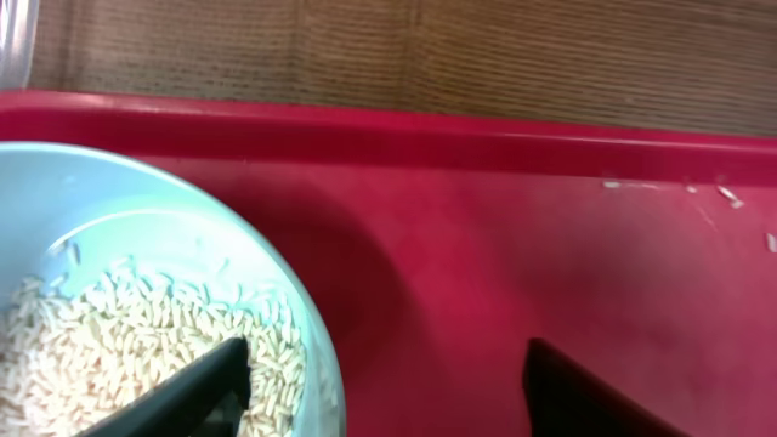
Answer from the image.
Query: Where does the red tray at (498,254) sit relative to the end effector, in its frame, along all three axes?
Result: 39 millimeters right, 2 millimeters up, 46 millimeters forward
